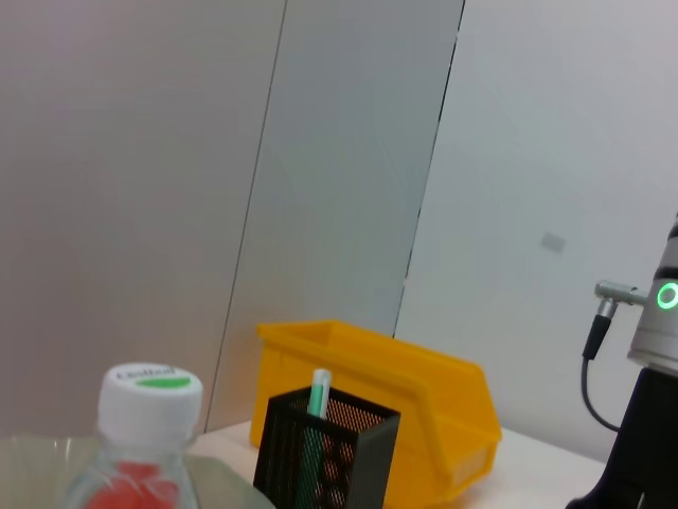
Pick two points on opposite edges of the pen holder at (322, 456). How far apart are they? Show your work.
Actual span: about 9.5 cm
Edges: (262, 440), (390, 464)
Span in the image = sqrt((390 - 262)^2 + (464 - 440)^2) = 130 px
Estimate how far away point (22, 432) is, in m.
0.479
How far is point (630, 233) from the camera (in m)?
0.869
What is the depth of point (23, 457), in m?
0.418
